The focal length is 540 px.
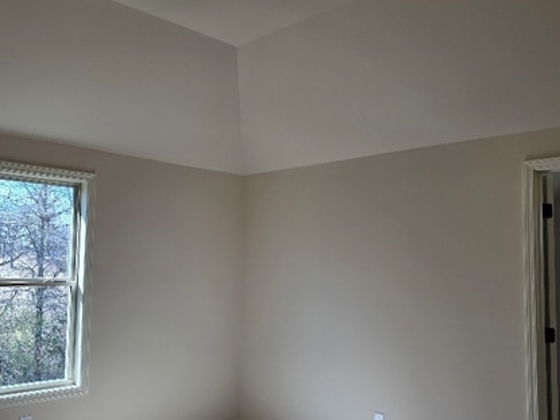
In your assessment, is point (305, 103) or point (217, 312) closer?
point (305, 103)

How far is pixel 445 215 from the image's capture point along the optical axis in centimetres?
358

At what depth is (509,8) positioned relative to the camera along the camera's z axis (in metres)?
2.78

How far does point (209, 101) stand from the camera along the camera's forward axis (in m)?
4.14

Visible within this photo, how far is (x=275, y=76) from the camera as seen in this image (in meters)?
3.89

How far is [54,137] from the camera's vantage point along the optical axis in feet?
12.0

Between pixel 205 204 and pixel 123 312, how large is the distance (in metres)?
1.18

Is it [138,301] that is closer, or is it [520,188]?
[520,188]

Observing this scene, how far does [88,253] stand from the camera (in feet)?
12.5

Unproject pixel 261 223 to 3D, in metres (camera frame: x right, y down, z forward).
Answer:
(-0.17, 0.12, 4.78)

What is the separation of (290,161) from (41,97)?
1.99m

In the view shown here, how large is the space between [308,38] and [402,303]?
73.6 inches

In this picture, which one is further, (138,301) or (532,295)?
(138,301)

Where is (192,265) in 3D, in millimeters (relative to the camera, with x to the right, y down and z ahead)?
(-744, 468, 4510)

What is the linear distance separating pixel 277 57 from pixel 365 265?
5.26 feet

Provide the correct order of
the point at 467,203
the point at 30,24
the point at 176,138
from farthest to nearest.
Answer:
the point at 176,138 → the point at 467,203 → the point at 30,24

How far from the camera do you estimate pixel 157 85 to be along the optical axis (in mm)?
3735

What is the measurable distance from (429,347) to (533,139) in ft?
4.72

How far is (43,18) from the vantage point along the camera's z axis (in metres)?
2.98

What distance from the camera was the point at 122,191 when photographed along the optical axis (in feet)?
13.3

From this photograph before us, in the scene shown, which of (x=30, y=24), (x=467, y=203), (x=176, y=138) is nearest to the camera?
(x=30, y=24)

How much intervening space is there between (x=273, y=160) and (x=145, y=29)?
5.40 feet

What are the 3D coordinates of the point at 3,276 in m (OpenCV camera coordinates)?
(-1.84, 0.44, 3.47)
